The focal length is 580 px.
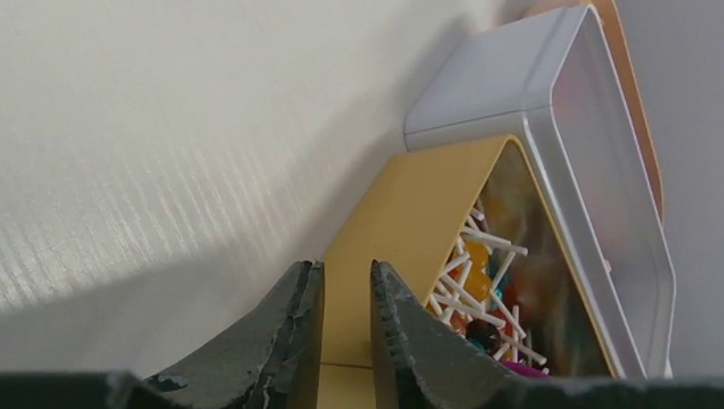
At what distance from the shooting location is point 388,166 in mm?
235

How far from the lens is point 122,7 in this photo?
0.15m

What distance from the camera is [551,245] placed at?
0.26 metres

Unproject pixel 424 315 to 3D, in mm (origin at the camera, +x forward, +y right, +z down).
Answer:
(103, 11, 20)

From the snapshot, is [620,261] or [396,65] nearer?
[396,65]

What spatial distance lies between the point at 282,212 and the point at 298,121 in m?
0.03

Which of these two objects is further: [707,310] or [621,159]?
[707,310]

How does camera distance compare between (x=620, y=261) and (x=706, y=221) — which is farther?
(x=706, y=221)

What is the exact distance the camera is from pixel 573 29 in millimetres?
252

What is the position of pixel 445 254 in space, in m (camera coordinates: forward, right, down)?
(0.171, 0.025, 0.015)

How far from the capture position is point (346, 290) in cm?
17.6

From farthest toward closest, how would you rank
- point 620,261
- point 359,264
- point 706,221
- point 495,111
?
point 706,221 → point 620,261 → point 495,111 → point 359,264

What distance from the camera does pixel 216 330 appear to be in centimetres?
16.3

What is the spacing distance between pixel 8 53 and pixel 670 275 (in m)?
0.36

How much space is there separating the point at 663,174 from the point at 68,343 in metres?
0.60

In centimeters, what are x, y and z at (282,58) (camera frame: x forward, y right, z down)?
(19.4, -2.7, -4.9)

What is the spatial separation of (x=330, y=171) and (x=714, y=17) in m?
0.47

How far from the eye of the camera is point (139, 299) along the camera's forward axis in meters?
0.14

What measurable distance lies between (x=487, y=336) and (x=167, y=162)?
16.3 centimetres

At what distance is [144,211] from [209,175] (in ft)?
0.08

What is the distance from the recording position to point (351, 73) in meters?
0.22

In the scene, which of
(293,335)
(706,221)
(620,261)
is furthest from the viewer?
(706,221)

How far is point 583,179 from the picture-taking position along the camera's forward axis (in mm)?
346
